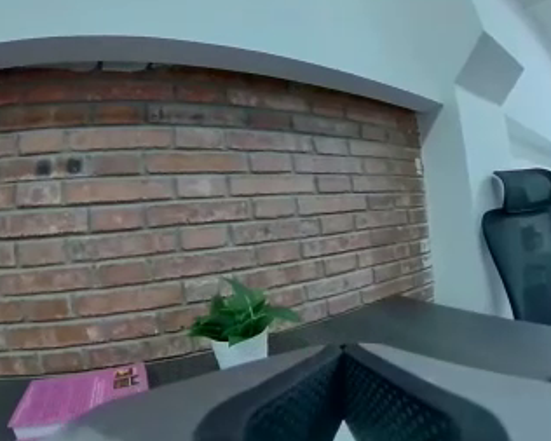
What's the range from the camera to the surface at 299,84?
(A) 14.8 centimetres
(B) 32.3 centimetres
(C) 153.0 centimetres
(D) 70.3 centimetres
D
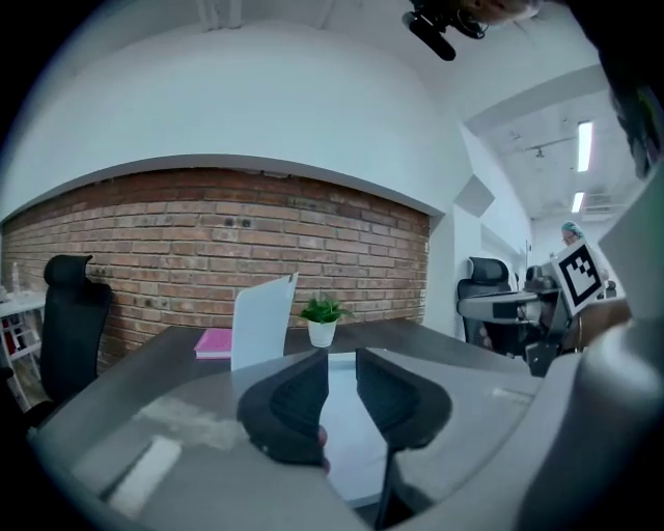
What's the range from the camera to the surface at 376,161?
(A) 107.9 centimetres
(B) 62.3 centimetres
B
